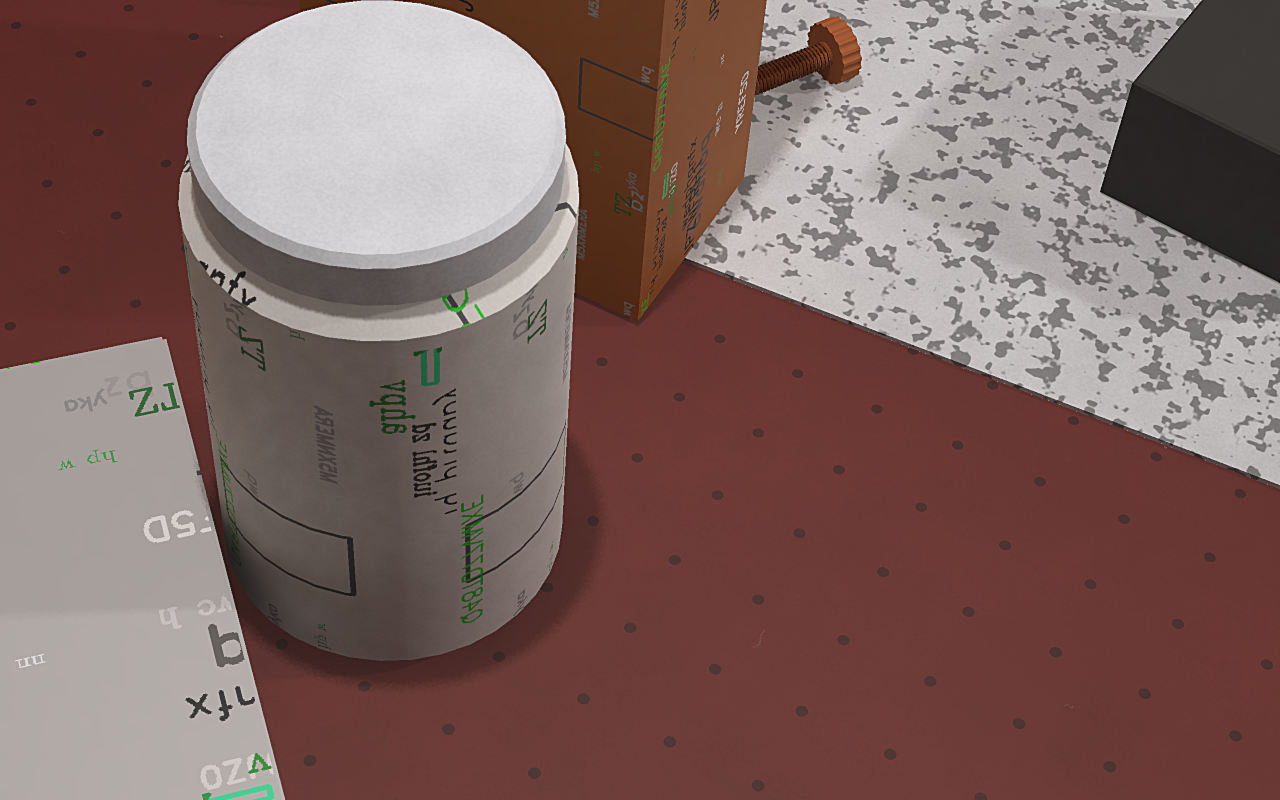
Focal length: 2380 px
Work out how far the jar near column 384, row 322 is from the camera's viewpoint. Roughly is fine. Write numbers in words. forty-eight centimetres
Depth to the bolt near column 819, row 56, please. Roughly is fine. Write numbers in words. seventy centimetres
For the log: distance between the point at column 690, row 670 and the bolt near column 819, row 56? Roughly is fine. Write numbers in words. twenty-one centimetres
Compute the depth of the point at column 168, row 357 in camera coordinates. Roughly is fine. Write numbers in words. fifty-nine centimetres
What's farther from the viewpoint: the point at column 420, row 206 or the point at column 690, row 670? the point at column 690, row 670
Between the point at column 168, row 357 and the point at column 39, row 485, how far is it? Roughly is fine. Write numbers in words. five centimetres
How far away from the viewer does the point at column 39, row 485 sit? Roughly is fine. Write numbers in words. fifty-seven centimetres
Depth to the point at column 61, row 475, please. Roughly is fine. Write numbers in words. fifty-seven centimetres
